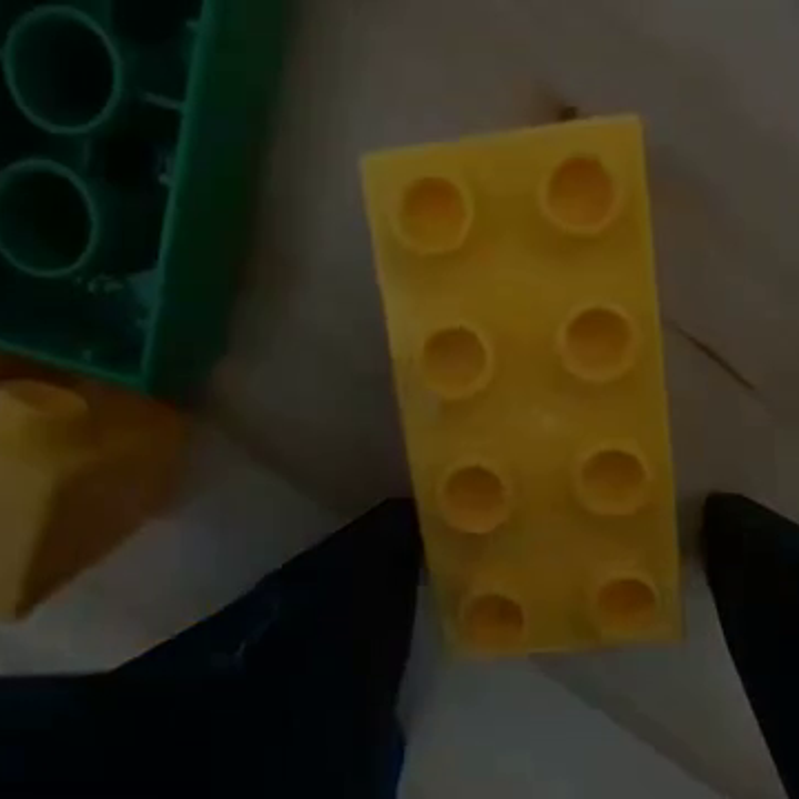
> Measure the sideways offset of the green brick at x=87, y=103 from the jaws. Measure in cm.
Left 5.4 cm.
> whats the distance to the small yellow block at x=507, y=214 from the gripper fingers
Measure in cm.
5.1 cm.
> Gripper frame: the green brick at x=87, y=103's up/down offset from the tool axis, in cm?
Up 5.9 cm.
